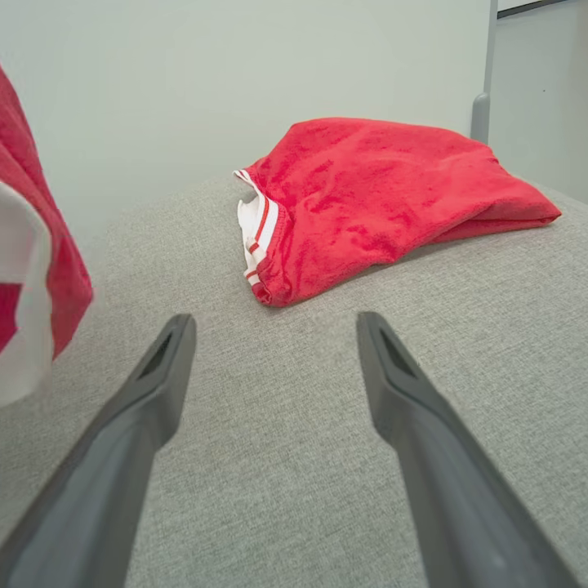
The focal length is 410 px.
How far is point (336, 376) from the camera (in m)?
0.22
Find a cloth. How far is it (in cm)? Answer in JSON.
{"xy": [376, 189], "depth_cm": 30.2}
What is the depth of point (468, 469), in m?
0.07
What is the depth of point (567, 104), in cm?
142.5
